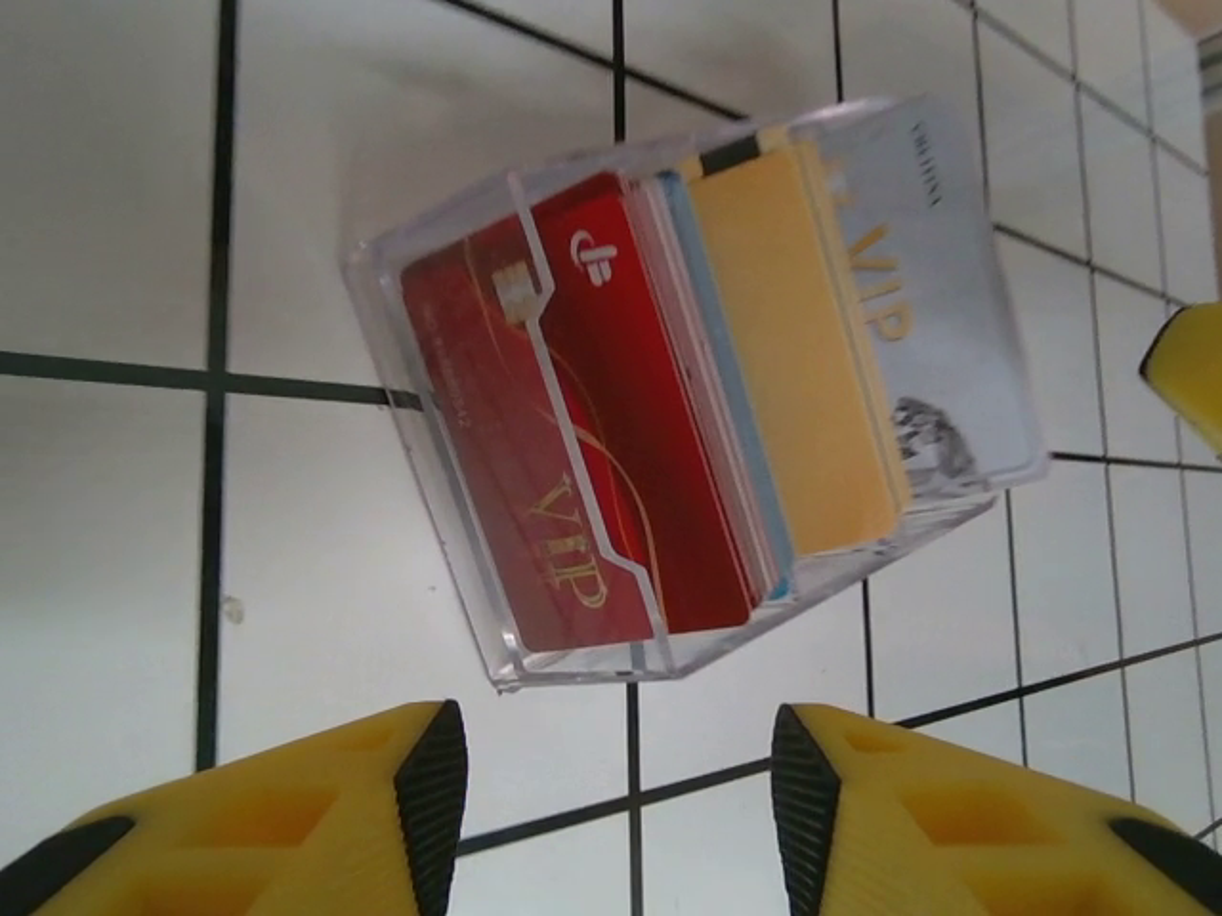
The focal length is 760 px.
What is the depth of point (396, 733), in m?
0.080
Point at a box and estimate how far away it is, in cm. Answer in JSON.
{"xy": [501, 649], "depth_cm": 17.5}
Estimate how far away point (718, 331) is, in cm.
15.0
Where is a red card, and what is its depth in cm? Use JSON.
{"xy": [573, 420], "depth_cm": 14.7}
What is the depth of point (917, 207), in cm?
16.8
